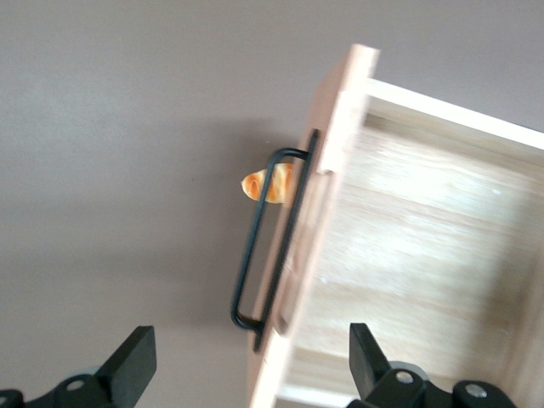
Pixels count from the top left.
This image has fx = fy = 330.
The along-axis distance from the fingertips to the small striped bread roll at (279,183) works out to 355 millimeters.
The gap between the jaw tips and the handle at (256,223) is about 146 millimeters.
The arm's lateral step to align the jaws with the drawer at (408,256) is 163 millimeters to the right.
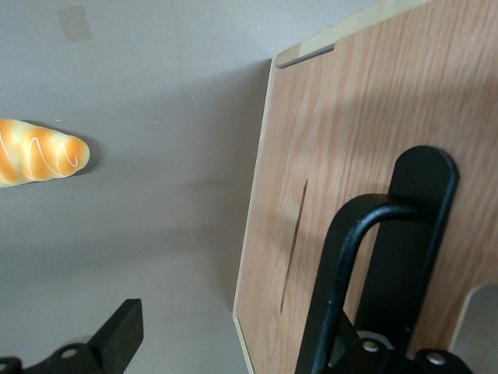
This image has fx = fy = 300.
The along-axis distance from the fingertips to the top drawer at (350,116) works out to 33 millimeters.
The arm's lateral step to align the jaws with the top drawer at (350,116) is 72 millimeters to the right.
